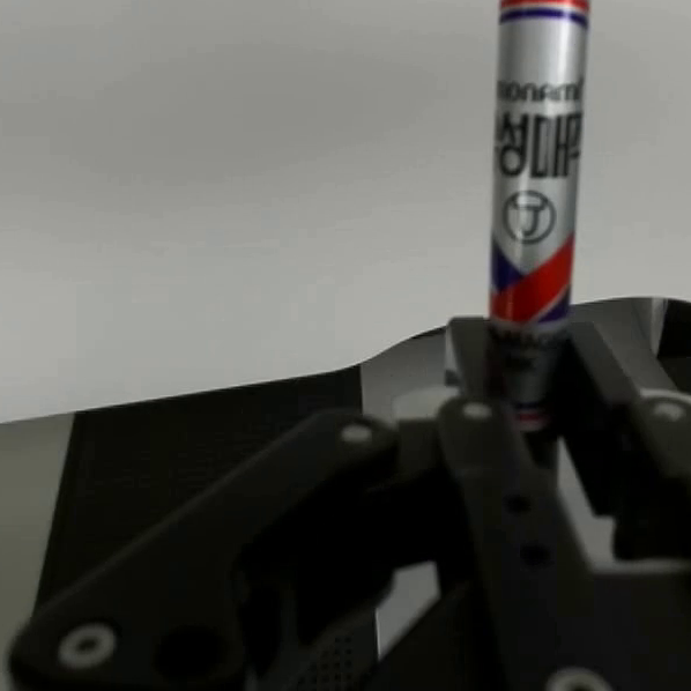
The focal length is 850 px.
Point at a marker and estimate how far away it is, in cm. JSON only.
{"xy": [539, 227], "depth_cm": 15.1}
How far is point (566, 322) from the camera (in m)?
0.161
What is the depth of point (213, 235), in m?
0.467
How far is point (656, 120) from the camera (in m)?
0.426
